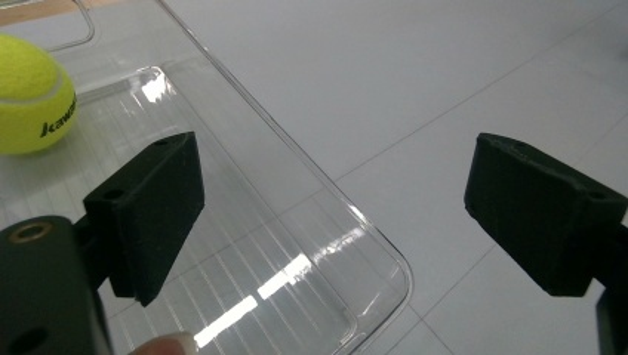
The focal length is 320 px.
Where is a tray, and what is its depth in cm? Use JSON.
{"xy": [245, 222], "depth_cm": 18.4}
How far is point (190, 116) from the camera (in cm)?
23.1
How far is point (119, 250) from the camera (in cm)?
6.8
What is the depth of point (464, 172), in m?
0.22
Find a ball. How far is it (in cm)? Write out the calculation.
Pixel: (30, 93)
Endpoints: (38, 48), (38, 150)
Span in pixels = 150 - 48 = 102 px
Real span: about 5.7 cm
Depth = focal length * real span / span in pixels = 320 * 5.7 / 102 = 17.9 cm
